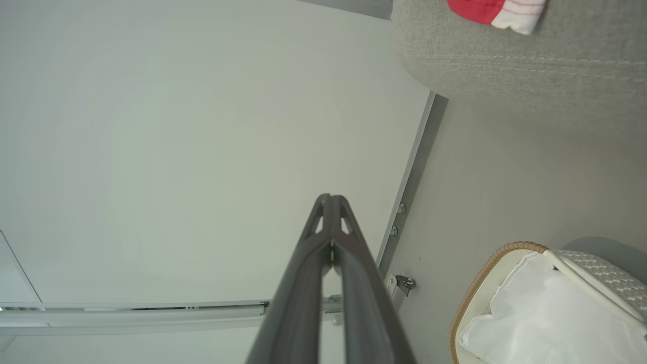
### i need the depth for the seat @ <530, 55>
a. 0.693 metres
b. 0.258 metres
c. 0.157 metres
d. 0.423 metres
c

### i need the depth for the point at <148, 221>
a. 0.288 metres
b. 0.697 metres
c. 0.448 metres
b

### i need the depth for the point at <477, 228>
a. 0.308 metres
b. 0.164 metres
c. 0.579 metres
c

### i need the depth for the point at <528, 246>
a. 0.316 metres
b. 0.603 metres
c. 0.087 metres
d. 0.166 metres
a

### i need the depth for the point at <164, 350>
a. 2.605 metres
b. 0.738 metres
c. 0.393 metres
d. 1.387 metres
b

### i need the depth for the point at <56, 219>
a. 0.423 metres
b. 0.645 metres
b

